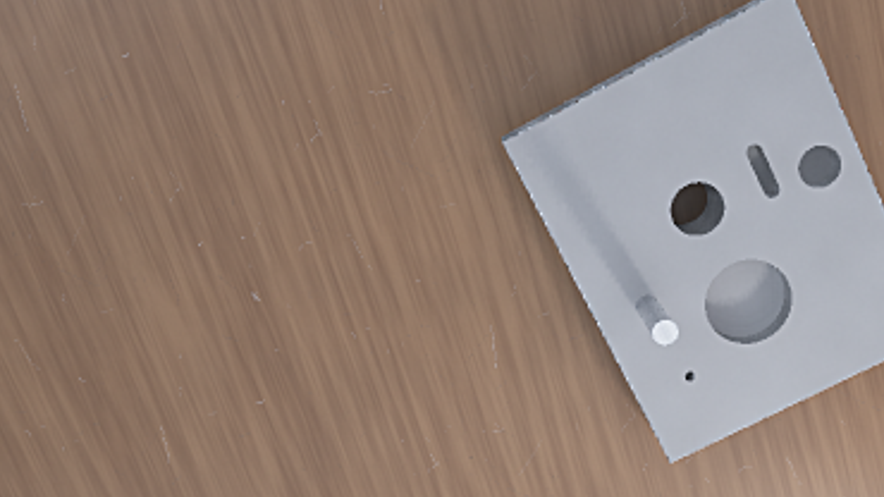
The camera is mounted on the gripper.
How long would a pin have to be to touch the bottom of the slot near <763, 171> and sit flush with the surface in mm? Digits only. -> 8
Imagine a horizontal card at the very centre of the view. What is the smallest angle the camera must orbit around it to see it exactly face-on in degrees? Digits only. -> 11
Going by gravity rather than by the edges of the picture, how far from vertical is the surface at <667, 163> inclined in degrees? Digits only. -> 90
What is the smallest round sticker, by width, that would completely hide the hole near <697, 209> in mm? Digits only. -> 21
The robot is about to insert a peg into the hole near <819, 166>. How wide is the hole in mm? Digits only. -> 16
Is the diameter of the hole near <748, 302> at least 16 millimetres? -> yes
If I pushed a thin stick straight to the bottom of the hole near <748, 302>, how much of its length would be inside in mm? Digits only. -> 9
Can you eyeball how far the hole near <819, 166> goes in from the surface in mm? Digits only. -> 10
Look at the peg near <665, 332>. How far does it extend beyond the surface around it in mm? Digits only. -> 37
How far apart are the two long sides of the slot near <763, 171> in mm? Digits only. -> 6
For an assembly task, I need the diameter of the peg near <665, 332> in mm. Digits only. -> 9
